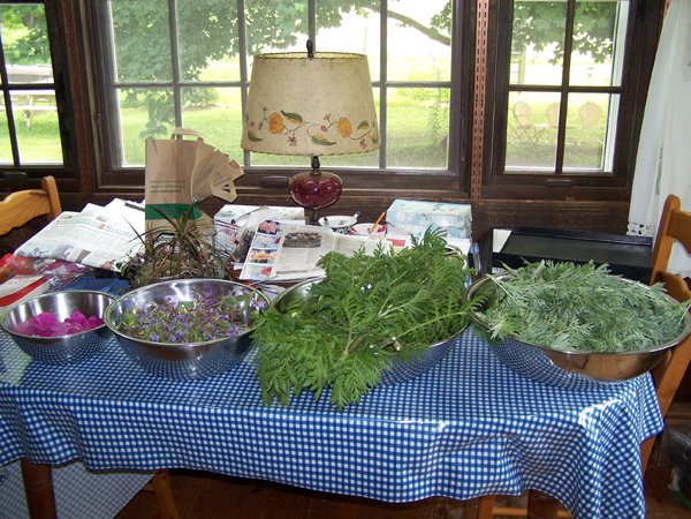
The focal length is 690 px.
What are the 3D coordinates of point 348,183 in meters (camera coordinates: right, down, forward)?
(0.01, -0.26, 2.39)

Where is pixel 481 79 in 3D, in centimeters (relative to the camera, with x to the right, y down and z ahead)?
(43, -56, 215)

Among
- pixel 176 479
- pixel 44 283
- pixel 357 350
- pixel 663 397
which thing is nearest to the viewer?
pixel 357 350

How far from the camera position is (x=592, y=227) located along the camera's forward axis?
88.4 inches

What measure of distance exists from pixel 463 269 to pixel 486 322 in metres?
0.16

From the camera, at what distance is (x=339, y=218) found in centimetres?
197

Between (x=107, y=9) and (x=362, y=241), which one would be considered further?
(x=107, y=9)

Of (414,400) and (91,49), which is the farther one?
(91,49)

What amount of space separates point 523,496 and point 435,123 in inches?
47.6

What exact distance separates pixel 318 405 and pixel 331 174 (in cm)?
92

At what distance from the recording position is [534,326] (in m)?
1.13

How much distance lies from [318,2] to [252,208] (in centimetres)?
72

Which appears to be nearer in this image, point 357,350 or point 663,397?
point 357,350

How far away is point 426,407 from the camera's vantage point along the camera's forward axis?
42.3 inches

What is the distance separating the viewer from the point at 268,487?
1.96 meters

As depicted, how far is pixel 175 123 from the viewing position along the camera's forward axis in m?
2.44

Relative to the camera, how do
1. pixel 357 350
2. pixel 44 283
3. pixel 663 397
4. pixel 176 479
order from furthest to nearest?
pixel 176 479 > pixel 44 283 > pixel 663 397 > pixel 357 350

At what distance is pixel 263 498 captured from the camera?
192 cm

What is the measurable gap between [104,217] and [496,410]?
4.09ft

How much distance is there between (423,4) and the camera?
222 cm

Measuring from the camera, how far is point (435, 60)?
2.28 meters

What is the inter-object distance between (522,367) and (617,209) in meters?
1.28

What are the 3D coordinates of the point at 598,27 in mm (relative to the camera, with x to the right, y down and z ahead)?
(785, -720, 2145)
